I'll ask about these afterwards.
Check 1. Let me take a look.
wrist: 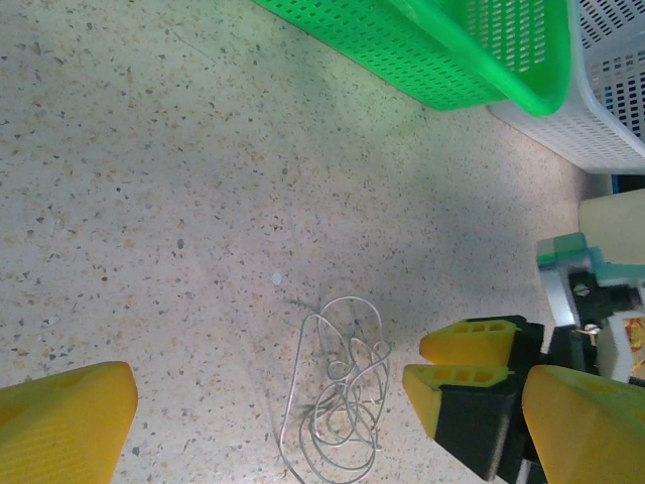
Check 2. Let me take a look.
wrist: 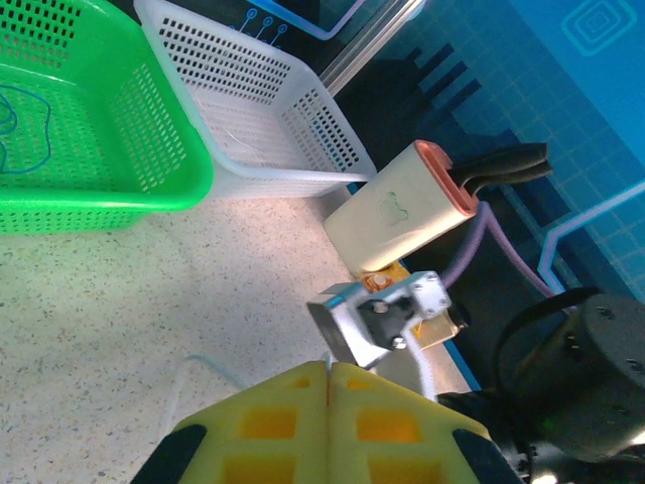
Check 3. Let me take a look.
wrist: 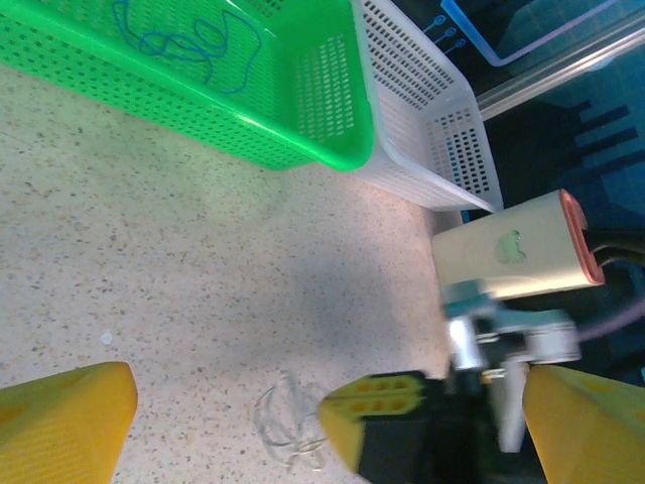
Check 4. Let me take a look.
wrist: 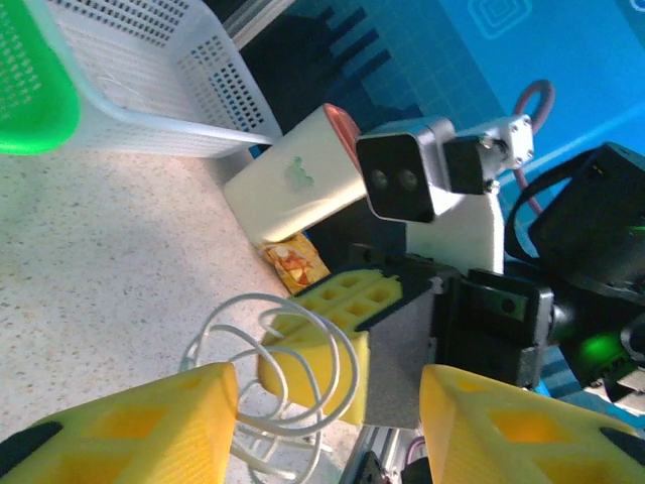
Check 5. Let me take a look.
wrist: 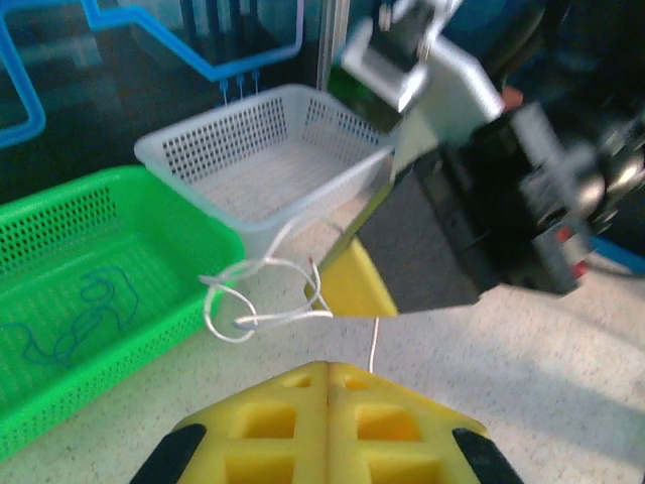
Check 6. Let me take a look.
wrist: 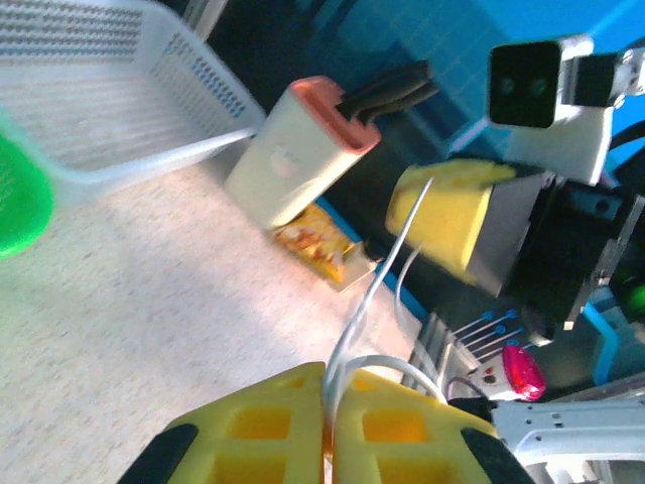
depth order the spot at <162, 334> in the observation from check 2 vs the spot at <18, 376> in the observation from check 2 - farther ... The spot at <162, 334> in the observation from check 2
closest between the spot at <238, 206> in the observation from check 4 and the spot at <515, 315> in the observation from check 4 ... The spot at <515, 315> in the observation from check 4
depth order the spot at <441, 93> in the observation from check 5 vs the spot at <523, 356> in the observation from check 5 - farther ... The spot at <523, 356> in the observation from check 5
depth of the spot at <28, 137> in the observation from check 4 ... 25.1 cm
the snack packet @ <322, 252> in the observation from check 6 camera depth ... 61.2 cm
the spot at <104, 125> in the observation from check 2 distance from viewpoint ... 43.1 cm
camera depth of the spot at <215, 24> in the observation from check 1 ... 24.1 cm
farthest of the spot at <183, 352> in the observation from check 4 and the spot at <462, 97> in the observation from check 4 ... The spot at <462, 97> in the observation from check 4
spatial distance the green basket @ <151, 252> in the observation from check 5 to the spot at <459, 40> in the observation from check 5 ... 59.4 cm
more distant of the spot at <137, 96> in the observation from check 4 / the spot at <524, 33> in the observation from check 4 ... The spot at <524, 33> in the observation from check 4
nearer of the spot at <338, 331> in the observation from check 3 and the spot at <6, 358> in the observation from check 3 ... The spot at <6, 358> in the observation from check 3
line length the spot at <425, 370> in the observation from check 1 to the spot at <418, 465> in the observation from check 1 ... 12.5 cm
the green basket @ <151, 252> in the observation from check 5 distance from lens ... 54.0 cm
